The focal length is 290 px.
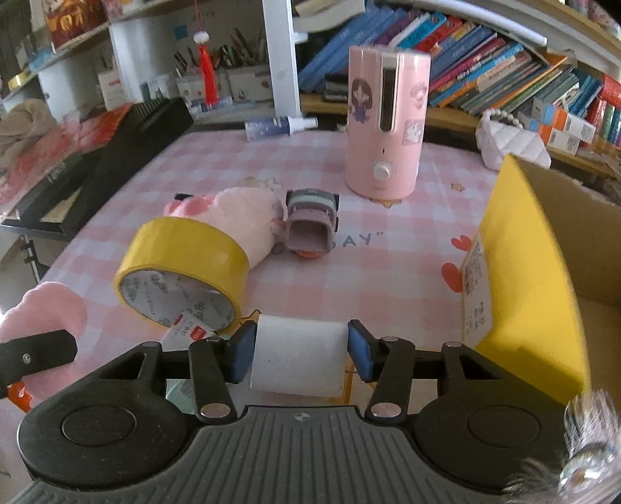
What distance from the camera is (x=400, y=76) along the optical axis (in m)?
0.209

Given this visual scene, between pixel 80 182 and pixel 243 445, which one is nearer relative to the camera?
pixel 243 445

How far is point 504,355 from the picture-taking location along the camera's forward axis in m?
0.117

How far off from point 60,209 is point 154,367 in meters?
0.466

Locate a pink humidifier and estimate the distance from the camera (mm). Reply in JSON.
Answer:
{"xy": [384, 124], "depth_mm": 245}

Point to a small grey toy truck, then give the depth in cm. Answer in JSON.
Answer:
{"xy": [311, 225], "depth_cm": 22.3}

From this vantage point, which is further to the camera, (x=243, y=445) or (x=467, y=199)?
(x=467, y=199)

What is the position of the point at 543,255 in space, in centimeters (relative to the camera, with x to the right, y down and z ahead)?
(11.3, -0.1, 9.9)

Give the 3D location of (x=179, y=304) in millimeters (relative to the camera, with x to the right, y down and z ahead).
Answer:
(-97, 38, 220)

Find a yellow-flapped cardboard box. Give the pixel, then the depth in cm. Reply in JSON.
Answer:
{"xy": [524, 248], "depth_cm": 12.0}

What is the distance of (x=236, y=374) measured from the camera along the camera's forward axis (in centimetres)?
9.3

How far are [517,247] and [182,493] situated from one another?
0.177 meters

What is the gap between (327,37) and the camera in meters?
0.422

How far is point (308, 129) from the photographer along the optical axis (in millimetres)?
464

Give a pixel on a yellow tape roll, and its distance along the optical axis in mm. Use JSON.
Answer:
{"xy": [183, 268], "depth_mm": 158}

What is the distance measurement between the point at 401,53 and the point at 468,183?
21.2cm

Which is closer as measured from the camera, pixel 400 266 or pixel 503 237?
pixel 503 237

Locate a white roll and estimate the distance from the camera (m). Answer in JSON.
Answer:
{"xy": [298, 357], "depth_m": 0.122}

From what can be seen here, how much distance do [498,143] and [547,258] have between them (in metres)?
0.343

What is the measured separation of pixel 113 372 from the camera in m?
0.066

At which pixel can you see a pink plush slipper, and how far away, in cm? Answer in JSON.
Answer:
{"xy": [241, 217], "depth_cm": 20.9}

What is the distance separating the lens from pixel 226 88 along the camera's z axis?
593 millimetres

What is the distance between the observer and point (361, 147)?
11.11 inches
